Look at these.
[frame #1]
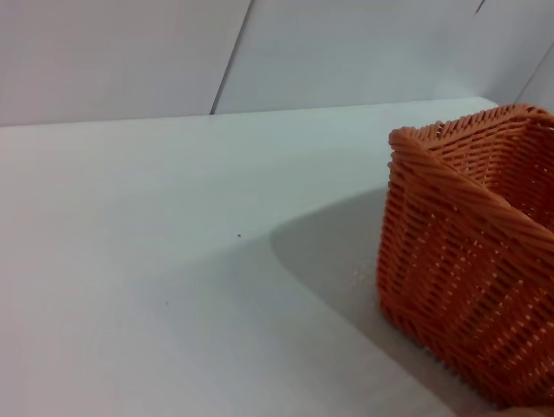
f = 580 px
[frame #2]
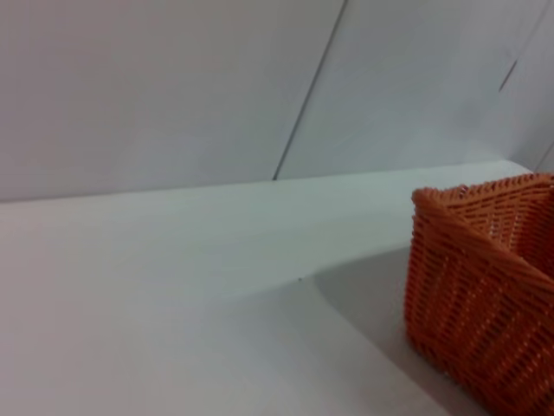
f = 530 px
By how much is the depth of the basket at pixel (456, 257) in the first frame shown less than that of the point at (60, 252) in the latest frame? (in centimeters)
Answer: 4.6cm
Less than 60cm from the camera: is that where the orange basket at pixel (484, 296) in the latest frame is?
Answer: yes
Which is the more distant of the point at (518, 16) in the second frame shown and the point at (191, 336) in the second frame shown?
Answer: the point at (518, 16) in the second frame shown
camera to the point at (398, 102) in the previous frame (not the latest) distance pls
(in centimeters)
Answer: 69.8cm
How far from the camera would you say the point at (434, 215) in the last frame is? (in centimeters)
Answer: 31.4cm
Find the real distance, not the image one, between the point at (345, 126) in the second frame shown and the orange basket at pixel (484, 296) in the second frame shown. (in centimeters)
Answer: 27.4cm
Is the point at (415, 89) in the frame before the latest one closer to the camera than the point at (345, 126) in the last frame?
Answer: no
